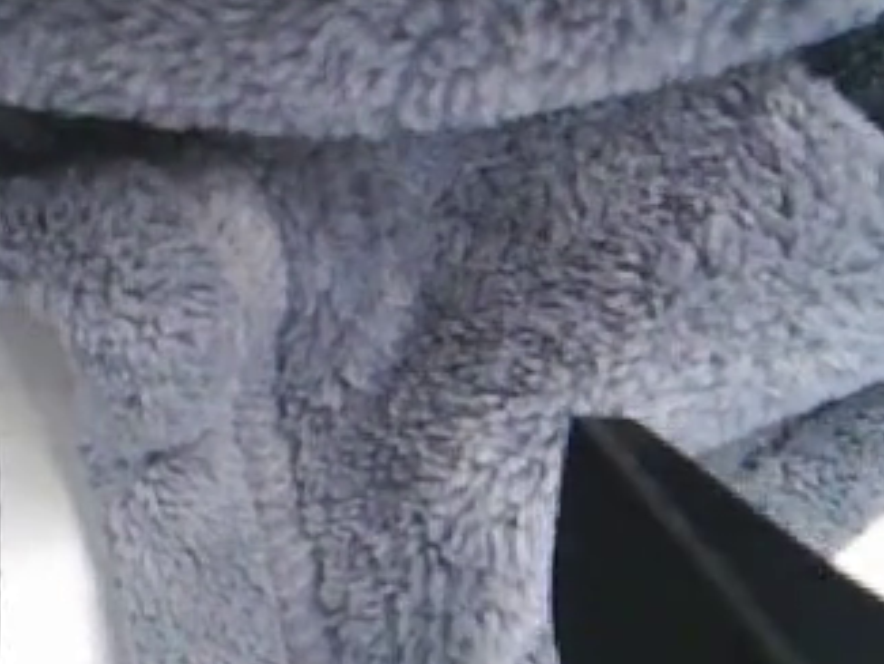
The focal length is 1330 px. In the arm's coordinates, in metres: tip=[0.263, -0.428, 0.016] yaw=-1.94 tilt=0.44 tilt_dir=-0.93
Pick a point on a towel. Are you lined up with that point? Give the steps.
Towel: at (330, 436)
Going straight down, the gripper lands at: (217, 501)
Error right in the image: about 0.012 m
Error up in the image: about 0.007 m
Image right, in the arm's axes = (cos(yaw), sin(yaw)) = (cos(-1.94), sin(-1.94)) = (-0.361, -0.933)
Image up, in the arm's axes = (-sin(yaw), cos(yaw)) = (0.933, -0.361)
Move = error right * image right + error up * image up = 0.012 * (-0.361, -0.933) + 0.007 * (0.933, -0.361) = (0.002, -0.014) m
New position = tip + move = (0.263, -0.428) + (0.002, -0.014) = (0.265, -0.442) m
Distance to move = sqrt(0.002^2 + (-0.014)^2) = 0.014 m
Lined up (within 0.02 m)? 0.014 < 0.02, so yes
